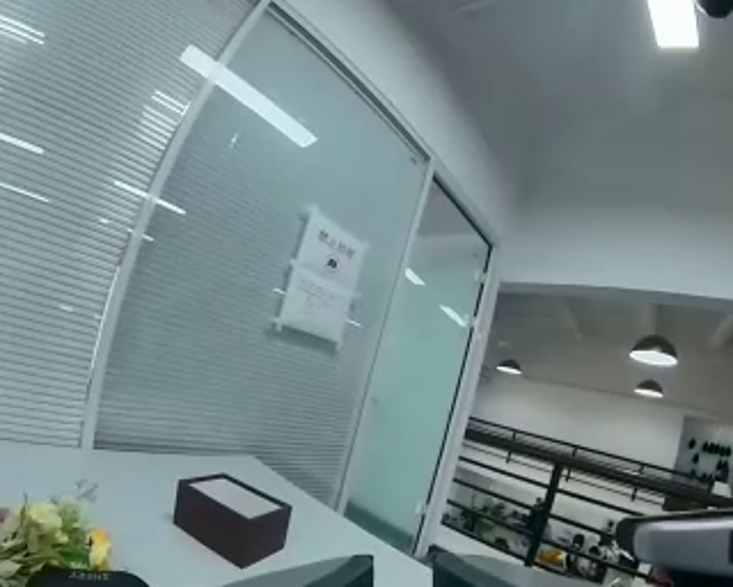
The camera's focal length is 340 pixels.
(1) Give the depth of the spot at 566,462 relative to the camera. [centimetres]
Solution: 188.5 centimetres.
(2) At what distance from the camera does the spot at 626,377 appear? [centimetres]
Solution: 353.8 centimetres.
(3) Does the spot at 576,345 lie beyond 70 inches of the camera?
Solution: Yes.
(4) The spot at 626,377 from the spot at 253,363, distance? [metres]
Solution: 4.389 metres.
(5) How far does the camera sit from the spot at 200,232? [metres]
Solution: 1.083 metres.
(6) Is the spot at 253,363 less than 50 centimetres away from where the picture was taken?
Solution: No.
